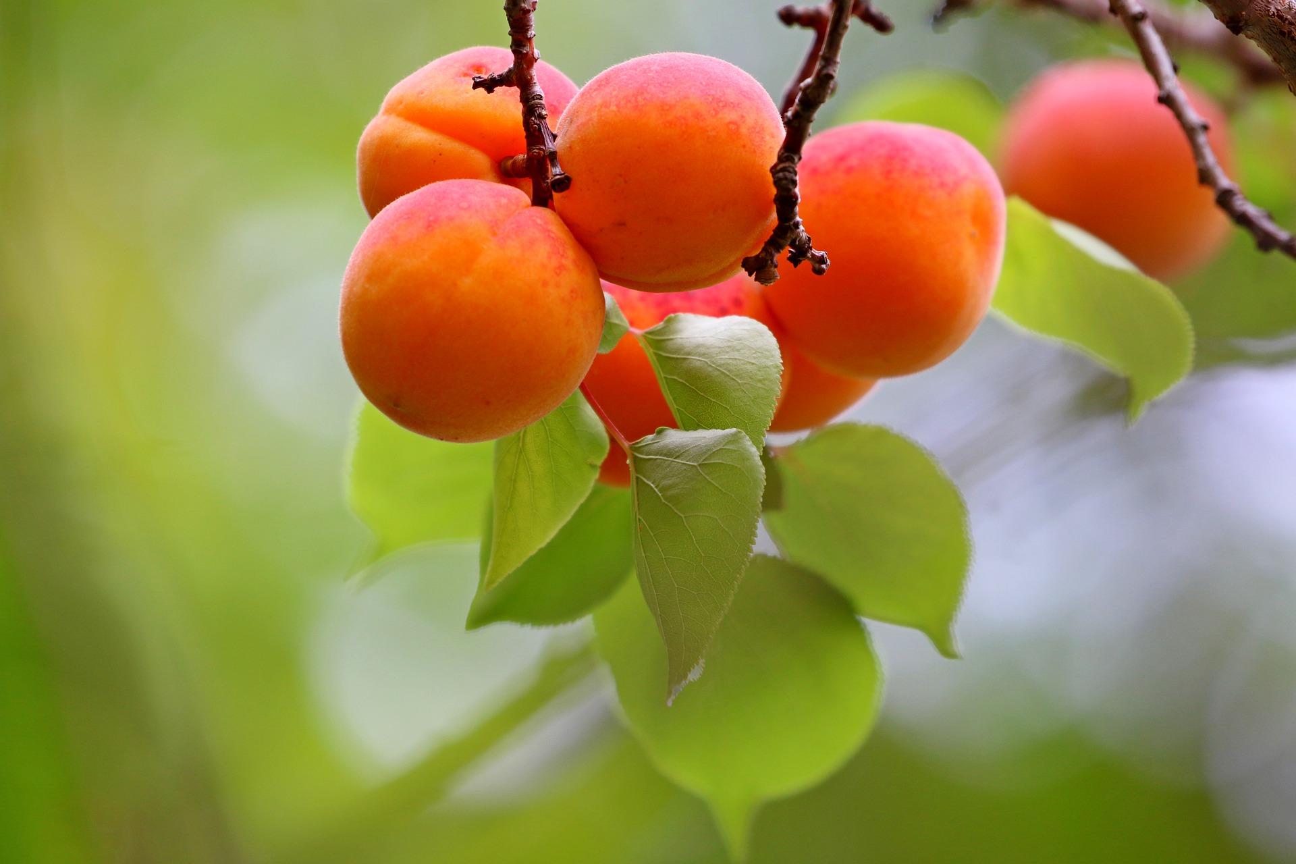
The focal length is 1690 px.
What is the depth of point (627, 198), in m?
0.284
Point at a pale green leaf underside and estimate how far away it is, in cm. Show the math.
Position in the image: (692, 532)
Endpoints: (677, 693), (700, 432)
Apparent size = √((700 - 677)² + (693 - 432)²) = 262 px
True size ≈ 4.7 cm
Depth = focal length × true size / apparent size = 1690 × 4.7 / 262 = 30.3 cm
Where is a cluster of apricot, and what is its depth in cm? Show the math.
Position in the image: (647, 239)
Endpoints: (352, 260), (1000, 235)
Apparent size = √((1000 - 352)² + (260 - 235)²) = 648 px
True size ≈ 11.1 cm
Depth = focal length × true size / apparent size = 1690 × 11.1 / 648 = 28.9 cm
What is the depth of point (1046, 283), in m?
0.394
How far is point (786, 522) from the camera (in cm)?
38.4
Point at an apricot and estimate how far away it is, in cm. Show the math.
Position in the image: (468, 310)
Endpoints: (341, 318), (600, 302)
Apparent size = √((600 - 341)² + (318 - 302)²) = 259 px
True size ≈ 4.2 cm
Depth = focal length × true size / apparent size = 1690 × 4.2 / 259 = 27.4 cm
